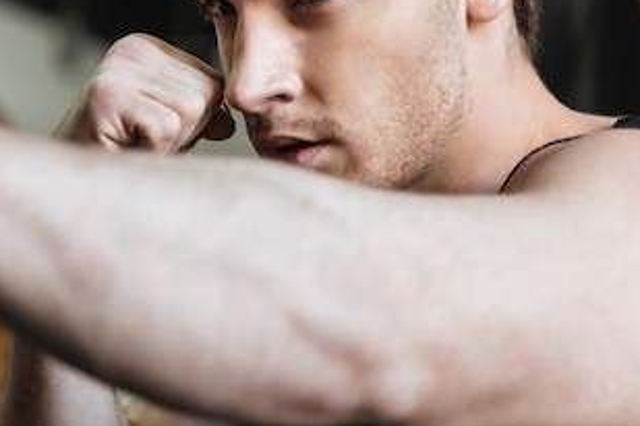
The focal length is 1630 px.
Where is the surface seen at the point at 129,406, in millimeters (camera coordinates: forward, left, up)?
(1927, 225, -229)

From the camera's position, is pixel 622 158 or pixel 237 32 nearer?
pixel 622 158

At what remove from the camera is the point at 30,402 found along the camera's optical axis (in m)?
1.60

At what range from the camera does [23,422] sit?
1.61 metres

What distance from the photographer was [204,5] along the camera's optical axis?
5.16ft

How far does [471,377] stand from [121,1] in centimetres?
636

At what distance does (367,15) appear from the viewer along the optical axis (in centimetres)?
146

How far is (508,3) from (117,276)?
83 centimetres

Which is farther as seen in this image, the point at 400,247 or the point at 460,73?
the point at 460,73

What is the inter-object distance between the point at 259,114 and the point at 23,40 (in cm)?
552

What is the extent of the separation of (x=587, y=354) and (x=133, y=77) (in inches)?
25.7

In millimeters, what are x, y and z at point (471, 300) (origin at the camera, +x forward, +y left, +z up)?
(964, -89, -52)

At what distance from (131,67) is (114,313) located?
2.32 feet

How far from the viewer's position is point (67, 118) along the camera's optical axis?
1.57 metres

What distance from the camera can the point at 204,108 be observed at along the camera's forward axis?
1527mm

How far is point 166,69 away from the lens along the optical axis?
5.11 feet

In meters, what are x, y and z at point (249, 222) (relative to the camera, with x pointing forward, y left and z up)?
(0.93, 0.04, -0.01)

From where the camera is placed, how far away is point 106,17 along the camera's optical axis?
23.6ft

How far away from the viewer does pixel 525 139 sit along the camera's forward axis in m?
1.57

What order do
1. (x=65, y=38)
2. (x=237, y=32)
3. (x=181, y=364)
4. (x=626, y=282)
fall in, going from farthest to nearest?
(x=65, y=38) > (x=237, y=32) > (x=626, y=282) > (x=181, y=364)

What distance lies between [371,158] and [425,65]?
0.10 meters

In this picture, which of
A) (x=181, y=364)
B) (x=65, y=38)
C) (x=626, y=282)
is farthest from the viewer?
(x=65, y=38)

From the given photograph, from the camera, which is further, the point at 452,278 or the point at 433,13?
the point at 433,13
